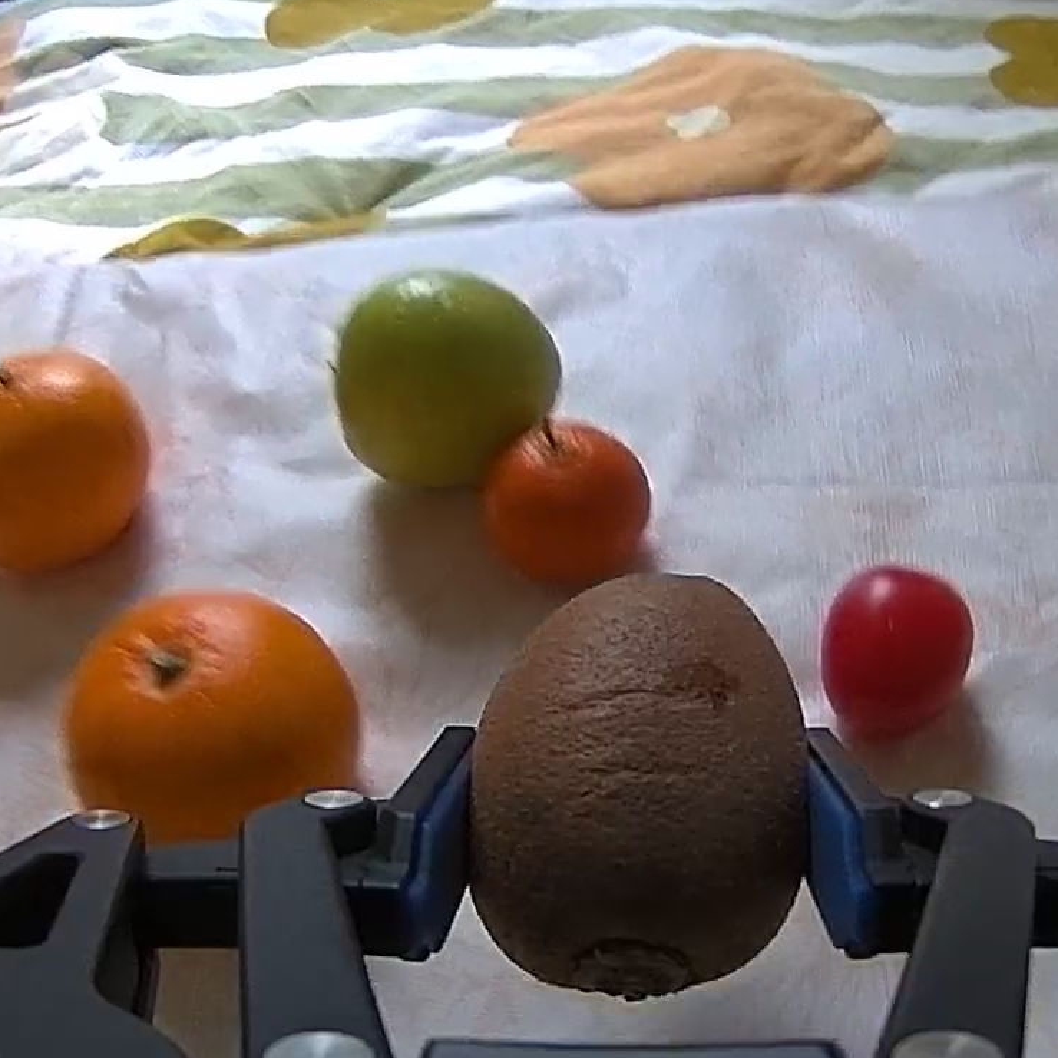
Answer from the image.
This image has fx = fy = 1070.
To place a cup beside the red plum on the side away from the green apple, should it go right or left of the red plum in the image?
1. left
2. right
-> 2
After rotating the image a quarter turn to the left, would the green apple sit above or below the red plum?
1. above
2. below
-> 2
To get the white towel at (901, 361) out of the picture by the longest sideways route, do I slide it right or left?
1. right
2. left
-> 2
